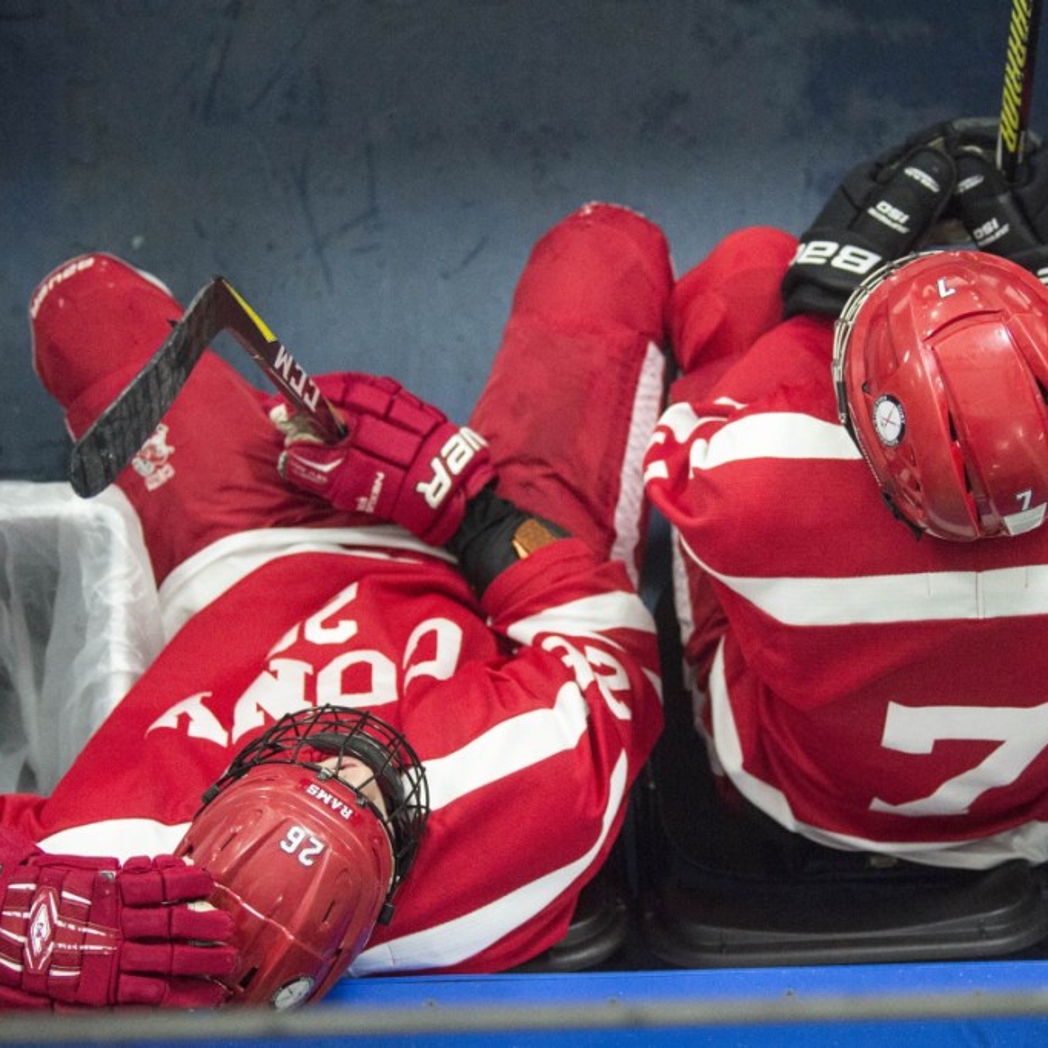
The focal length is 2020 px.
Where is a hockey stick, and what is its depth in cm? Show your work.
Position in the image: (172, 378)
Opposite edges: (71, 451), (277, 340)
Size in the image = √((277 - 71)² + (451 - 340)²) = 234 px
Actual size ≈ 24.9 cm
Depth = focal length · actual size / size in the image = 2020 · 24.9 / 234 = 214.9 cm
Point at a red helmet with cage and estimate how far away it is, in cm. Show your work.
Position in the image: (308, 849)
Opposite edges: (257, 1002), (355, 710)
Size in the image = √((355 - 257)² + (1002 - 710)²) = 308 px
Actual size ≈ 28.9 cm
Depth = focal length · actual size / size in the image = 2020 · 28.9 / 308 = 189.5 cm
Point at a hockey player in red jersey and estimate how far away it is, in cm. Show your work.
Position in the image: (936, 506)
Opposite edges: (910, 858), (973, 122)
Size in the image = √((973 - 910)² + (858 - 122)²) = 739 px
Actual size ≈ 74.1 cm
Depth = focal length · actual size / size in the image = 2020 · 74.1 / 739 = 202.5 cm
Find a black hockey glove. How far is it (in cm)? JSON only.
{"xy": [1031, 217], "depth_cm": 245.0}
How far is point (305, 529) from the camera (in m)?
2.455
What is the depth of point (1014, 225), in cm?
244.8
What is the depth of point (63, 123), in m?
2.964
